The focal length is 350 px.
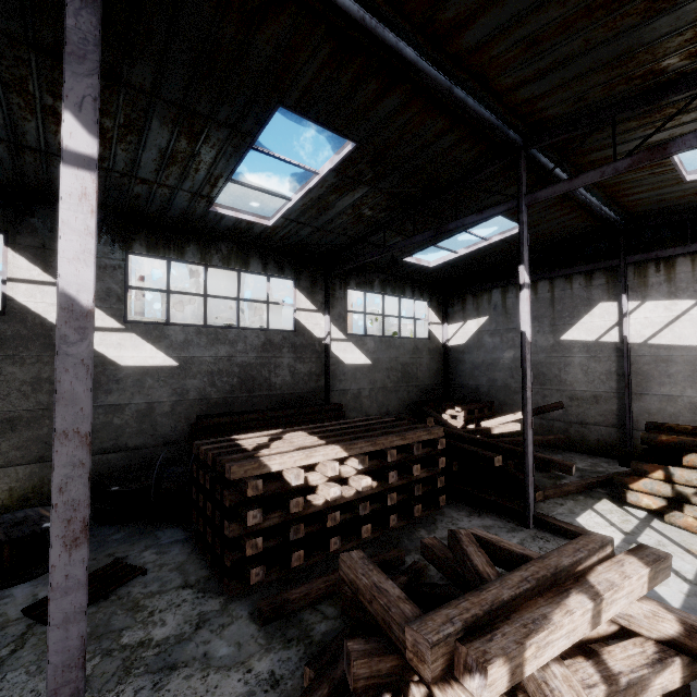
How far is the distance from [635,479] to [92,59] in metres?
12.2

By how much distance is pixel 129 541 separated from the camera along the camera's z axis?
23.5 feet

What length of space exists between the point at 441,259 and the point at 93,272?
14.5 m

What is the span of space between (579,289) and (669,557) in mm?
13111

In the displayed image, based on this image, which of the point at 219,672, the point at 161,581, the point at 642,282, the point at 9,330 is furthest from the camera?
the point at 642,282

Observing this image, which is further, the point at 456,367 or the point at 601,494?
the point at 456,367

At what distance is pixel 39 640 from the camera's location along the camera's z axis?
4.61 metres

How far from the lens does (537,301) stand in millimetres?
15258

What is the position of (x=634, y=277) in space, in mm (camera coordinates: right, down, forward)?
(10356, -2584, 12625)

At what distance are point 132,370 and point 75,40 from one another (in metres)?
8.67

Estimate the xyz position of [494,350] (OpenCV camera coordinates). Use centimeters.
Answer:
(704, 8, 1675)

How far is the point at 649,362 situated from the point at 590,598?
42.8 feet

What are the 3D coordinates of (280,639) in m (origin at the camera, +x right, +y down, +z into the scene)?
(-0.90, 3.86, 4.62)

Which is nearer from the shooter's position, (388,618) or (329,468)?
(388,618)

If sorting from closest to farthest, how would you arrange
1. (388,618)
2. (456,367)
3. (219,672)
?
(388,618), (219,672), (456,367)

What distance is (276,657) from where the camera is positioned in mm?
4344

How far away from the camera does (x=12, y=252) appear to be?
336 inches

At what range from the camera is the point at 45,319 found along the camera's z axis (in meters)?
8.87

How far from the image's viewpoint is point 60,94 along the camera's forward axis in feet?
19.8

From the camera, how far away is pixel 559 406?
11.5 meters

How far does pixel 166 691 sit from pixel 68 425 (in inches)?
133

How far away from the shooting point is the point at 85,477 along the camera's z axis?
291 centimetres

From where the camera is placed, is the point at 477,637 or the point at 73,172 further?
the point at 73,172
